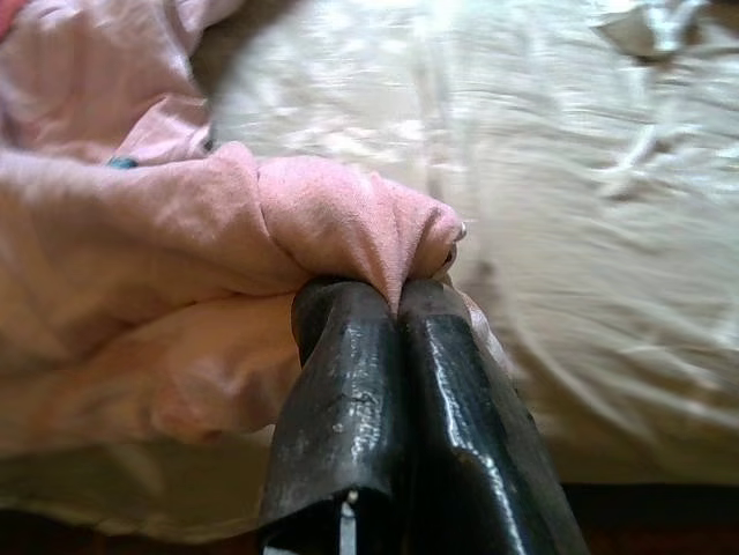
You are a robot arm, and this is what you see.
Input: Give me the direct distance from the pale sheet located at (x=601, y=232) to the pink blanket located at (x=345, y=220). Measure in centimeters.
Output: 44.3 centimeters
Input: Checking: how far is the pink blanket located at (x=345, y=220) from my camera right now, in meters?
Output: 0.089 meters
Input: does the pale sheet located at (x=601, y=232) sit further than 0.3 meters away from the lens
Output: yes
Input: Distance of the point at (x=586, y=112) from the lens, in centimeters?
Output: 57.6 centimeters
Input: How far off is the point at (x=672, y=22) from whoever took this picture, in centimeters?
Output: 70.9 centimeters
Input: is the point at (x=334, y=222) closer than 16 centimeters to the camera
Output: yes
